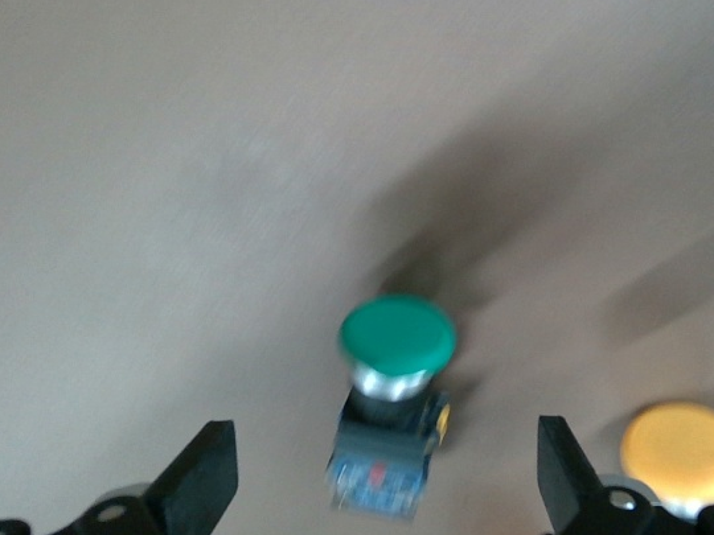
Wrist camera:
### If a cloth were dragged sideways across the view toward the right, which would be the final one it met, the yellow button at <680, 448> or the green button at <401, 336>?
the yellow button

### If this photo were rotated a quarter turn counterclockwise, would the green button at <401, 336> end up below or above the yellow button at <680, 448>?
below

### Would the green button at <401, 336> have a smaller row number than the yellow button at <680, 448> in an image array where row 0 is the top?
yes

